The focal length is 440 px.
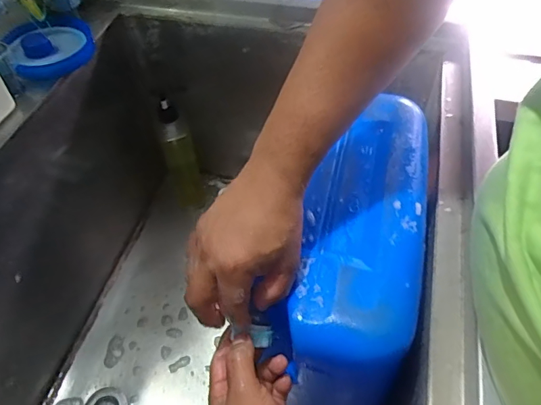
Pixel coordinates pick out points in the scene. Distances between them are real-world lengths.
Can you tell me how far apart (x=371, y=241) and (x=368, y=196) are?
52 mm

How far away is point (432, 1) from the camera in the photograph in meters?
0.29

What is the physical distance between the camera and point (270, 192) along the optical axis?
337 mm

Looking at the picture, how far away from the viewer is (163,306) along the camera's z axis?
32.85 inches

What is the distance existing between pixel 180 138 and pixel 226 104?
0.11 m

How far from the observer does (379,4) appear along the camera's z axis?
0.980 ft

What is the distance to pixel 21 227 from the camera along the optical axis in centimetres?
62.9

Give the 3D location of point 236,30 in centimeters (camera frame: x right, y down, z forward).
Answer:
(-5.5, -27.9, 70.7)

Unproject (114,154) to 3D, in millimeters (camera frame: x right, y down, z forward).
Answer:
(-298, -91, 834)

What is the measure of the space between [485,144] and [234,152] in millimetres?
658

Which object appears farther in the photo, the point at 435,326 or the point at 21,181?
the point at 21,181

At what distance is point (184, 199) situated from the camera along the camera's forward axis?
92.7 cm

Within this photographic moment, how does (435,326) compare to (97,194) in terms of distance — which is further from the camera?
(97,194)

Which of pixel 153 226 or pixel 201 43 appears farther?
pixel 153 226

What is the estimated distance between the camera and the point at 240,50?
29.01 inches

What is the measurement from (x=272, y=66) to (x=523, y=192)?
57.4 centimetres

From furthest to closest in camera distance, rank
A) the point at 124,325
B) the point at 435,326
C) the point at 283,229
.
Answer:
the point at 124,325
the point at 435,326
the point at 283,229

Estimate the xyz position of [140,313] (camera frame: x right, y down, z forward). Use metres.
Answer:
(-0.246, 0.210, 0.824)

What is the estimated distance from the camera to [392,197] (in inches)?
16.66

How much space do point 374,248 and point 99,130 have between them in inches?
23.43

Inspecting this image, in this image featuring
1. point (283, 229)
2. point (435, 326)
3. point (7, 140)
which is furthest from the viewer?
point (7, 140)

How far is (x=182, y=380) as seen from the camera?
29.57 inches

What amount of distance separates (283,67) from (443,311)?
21.27 inches
